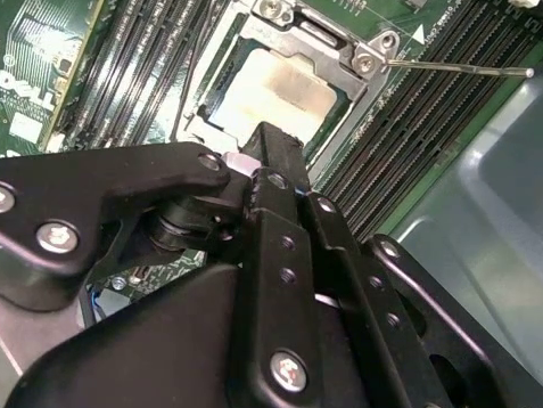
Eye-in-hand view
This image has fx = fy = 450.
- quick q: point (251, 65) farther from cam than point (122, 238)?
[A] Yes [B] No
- [A]
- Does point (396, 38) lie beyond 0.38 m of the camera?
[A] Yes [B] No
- [B]
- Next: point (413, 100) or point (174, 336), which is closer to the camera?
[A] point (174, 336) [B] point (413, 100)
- [A]
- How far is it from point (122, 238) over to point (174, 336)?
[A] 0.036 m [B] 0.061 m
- [A]
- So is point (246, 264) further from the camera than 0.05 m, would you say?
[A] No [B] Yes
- [B]
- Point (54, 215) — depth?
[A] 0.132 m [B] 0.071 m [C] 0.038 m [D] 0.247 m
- [B]
